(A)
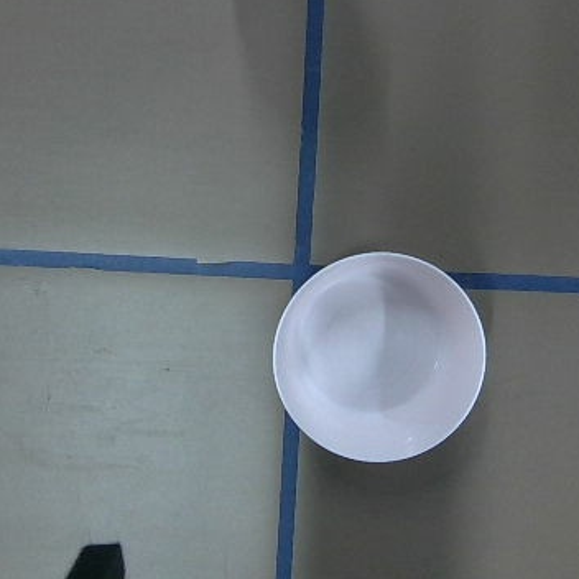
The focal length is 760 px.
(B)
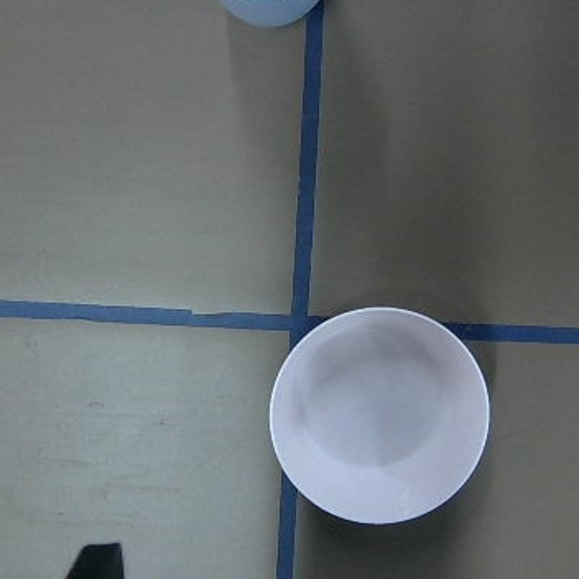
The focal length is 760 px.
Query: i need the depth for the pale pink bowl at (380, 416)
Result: 17.9 in.
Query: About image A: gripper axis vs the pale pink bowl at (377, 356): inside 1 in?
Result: Nope.
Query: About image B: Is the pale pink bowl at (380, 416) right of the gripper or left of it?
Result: Right.
